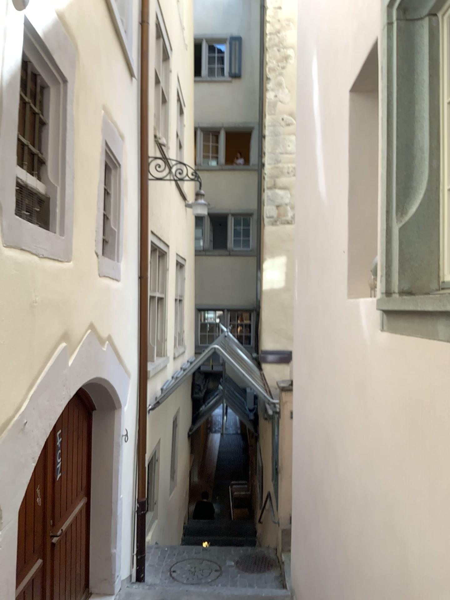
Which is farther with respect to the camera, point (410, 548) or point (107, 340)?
point (107, 340)

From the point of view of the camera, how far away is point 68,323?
3.08m

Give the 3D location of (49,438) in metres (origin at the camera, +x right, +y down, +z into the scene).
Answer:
(-1.20, 0.95, 3.42)

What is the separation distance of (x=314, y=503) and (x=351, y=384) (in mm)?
1537

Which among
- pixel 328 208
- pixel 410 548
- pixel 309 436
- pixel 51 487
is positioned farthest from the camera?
pixel 309 436

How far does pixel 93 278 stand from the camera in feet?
12.1

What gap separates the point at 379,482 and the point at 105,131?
3.18m

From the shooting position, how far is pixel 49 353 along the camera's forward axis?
2742 mm

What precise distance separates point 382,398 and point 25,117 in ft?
7.09

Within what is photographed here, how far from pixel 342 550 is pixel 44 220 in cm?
246

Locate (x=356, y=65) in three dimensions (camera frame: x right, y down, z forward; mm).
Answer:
(693, -1238, 2682)

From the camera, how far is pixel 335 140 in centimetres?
312

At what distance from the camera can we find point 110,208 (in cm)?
415

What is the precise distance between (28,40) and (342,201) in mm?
1875

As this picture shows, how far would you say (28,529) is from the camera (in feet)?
10.8

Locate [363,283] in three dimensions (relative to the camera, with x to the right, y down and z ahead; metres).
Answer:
(0.72, -0.08, 2.65)

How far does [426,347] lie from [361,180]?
4.43ft

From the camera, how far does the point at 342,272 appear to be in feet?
9.84

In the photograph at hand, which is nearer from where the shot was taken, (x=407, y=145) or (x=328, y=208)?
(x=407, y=145)

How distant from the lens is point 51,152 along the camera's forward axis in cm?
289

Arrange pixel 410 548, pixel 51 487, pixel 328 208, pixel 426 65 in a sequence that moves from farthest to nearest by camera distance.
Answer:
pixel 51 487 → pixel 328 208 → pixel 426 65 → pixel 410 548

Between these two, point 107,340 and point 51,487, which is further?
point 107,340

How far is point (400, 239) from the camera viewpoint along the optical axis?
6.98ft
